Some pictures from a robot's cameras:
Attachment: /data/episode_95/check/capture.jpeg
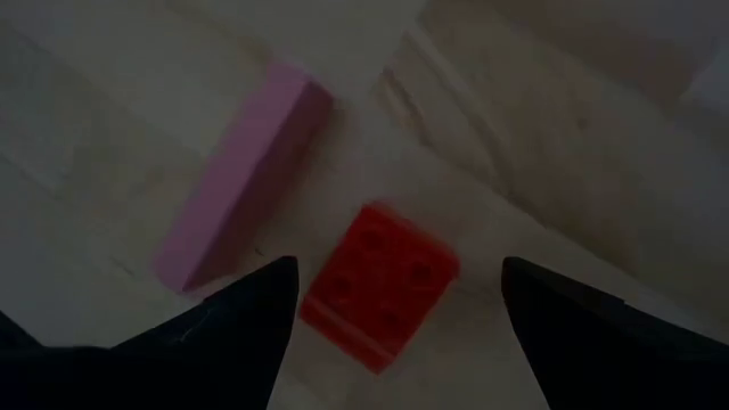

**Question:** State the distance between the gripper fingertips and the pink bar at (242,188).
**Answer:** Around 5 cm.

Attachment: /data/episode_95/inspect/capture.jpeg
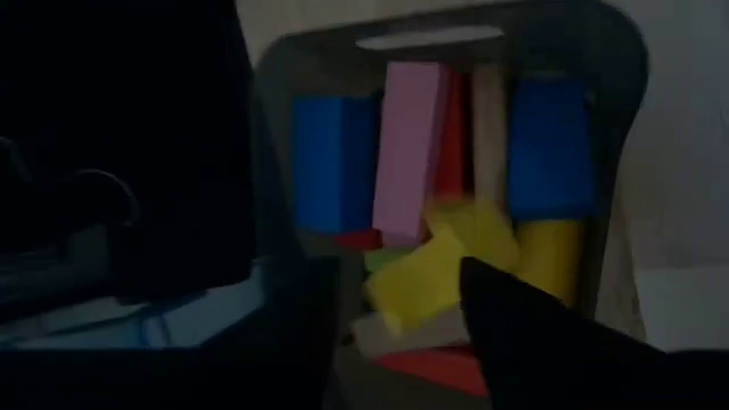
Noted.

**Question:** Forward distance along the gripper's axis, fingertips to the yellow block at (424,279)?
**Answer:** Around 4 cm.

